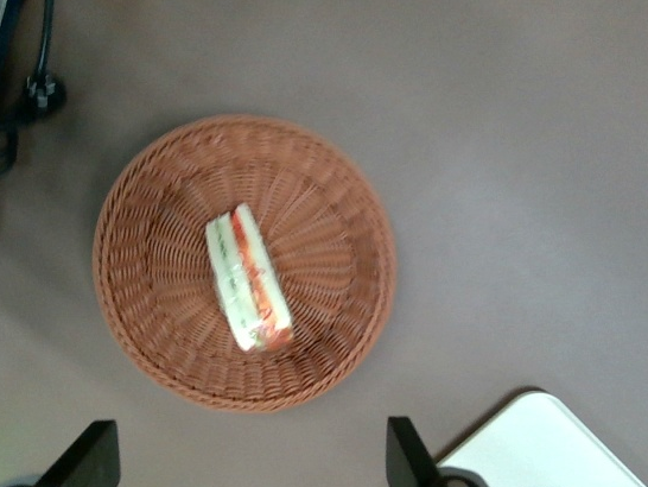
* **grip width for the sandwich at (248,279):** 5.2cm
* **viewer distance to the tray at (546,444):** 53.5cm
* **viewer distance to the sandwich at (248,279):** 40.6cm
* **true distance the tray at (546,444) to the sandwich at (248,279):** 40.5cm
